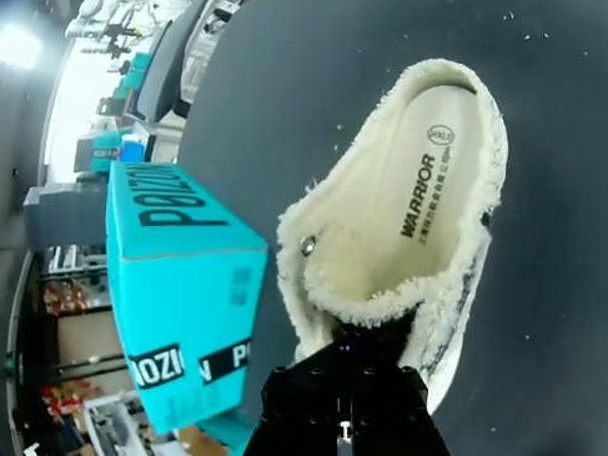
What depth would a depth sensor at the camera report for the surface at (568, 259)? In m, please.
=> 0.095 m.
Estimate, in the real 3D scene, the distance from the surface at (249, 209) to the surface at (125, 181). In m, please.
=> 0.208 m.
Nearer to camera: the surface at (249, 209), or the surface at (514, 404)?
=> The surface at (514, 404).
Which object, the surface at (125, 181) or the surface at (377, 59), has more distance to the camera?
=> The surface at (125, 181).
